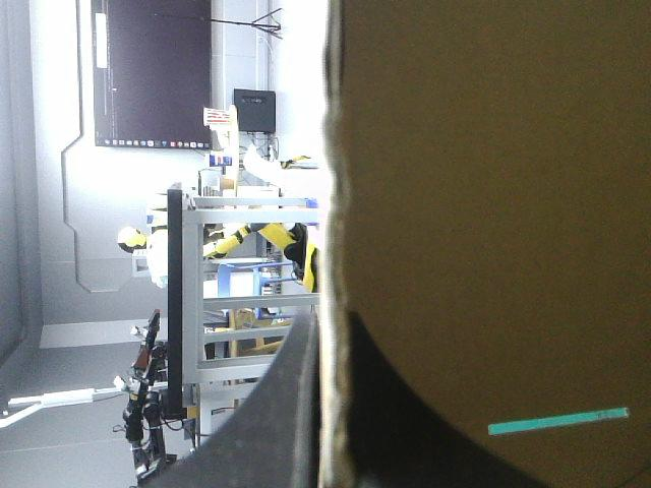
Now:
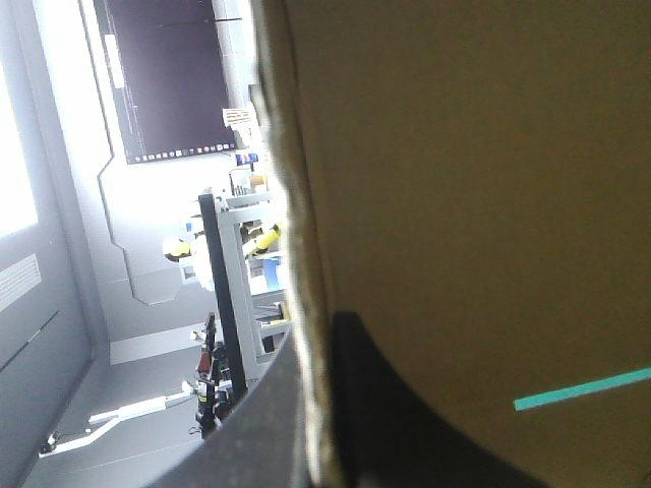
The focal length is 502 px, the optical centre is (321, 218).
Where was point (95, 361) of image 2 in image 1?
[23, 342]
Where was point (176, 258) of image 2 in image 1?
[130, 249]
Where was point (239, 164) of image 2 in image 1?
[211, 165]
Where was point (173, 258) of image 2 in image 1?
[127, 248]
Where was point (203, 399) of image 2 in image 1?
[134, 397]
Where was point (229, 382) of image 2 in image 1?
[164, 384]
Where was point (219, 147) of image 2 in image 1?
[193, 145]
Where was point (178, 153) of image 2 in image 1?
[150, 143]
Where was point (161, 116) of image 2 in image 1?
[139, 103]
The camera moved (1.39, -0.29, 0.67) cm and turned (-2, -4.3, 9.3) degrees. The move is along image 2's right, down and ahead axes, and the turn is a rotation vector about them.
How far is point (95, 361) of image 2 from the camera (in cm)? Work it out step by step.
Match in image 1: (23, 342)
Lens distortion: small
Without the rotation = (23, 342) rotated by (2, 4.3, -9.3) degrees = (95, 360)
Shift in y = 360 - 361 = -1 px, too small to triangulate
Depth ~ 604.4 cm
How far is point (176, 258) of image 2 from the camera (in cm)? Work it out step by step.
Match in image 1: (130, 249)
Lens distortion: small
Without the rotation = (130, 249) rotated by (2, 4.3, -9.3) degrees = (178, 258)
Shift in x = 178 - 176 = 2 px, too small to triangulate
Depth ~ 356.3 cm
